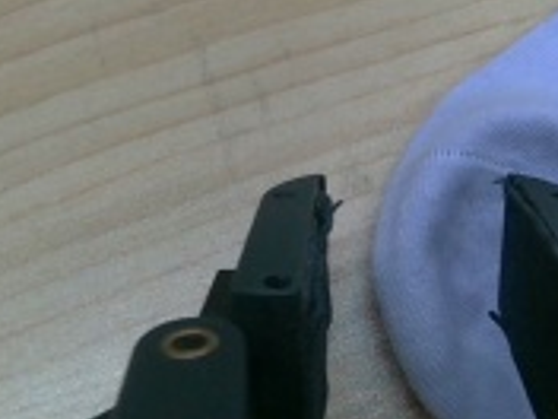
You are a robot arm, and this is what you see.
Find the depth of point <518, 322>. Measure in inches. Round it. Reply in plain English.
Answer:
Seen from the camera, point <518, 322> lies at a depth of 3 inches.
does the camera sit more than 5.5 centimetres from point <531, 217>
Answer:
yes
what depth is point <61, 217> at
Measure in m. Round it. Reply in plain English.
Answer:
From the viewpoint of this photo, point <61, 217> is 0.13 metres away.
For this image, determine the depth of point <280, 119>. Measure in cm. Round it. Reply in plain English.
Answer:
Point <280, 119> sits 13 centimetres from the camera.
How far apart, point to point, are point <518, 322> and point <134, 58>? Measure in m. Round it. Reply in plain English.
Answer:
Taking depth into account, point <518, 322> and point <134, 58> are 0.09 metres apart.
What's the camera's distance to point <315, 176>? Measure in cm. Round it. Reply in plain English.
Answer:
Measured from the camera, point <315, 176> is 12 centimetres away.
